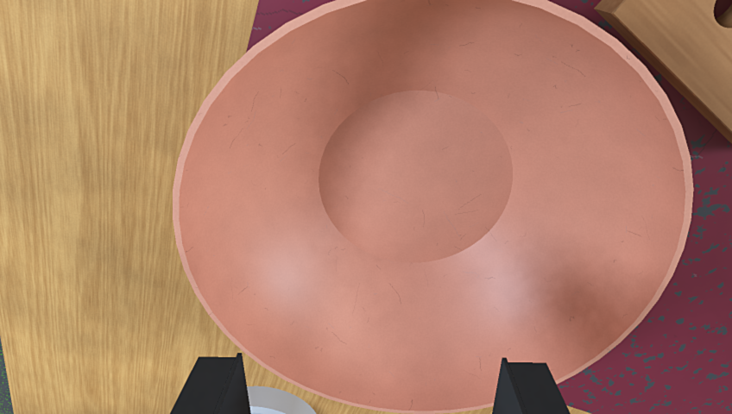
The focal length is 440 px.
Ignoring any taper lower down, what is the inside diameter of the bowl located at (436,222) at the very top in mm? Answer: 201
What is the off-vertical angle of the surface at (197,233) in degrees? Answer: 14
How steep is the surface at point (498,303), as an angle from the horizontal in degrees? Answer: 47
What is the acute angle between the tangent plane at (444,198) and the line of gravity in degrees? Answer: 90
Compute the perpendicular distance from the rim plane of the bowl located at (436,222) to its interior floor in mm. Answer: 66
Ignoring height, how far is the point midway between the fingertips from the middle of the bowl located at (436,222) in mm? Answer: 20
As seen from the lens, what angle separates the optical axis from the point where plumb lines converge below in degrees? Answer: 31
